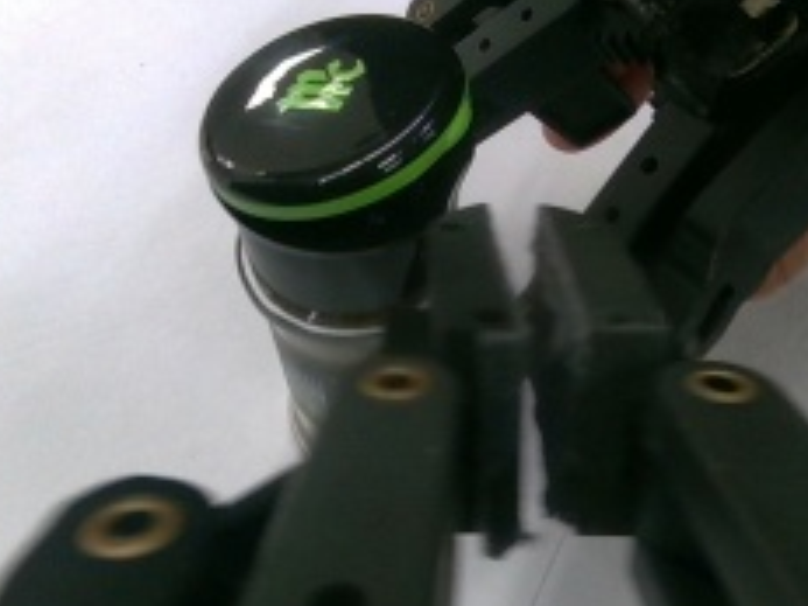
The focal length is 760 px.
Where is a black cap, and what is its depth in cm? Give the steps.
Location: (337, 145)
Edge pixels: (201, 134), (466, 134)
Apparent size = 466 − 201 = 265 px
Physical size ≈ 4.1 cm
Depth = focal length × physical size ÷ apparent size = 760 × 4.1 ÷ 265 = 11.8 cm
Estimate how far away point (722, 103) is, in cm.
12.0
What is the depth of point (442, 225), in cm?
11.3
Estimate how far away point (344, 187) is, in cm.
10.9
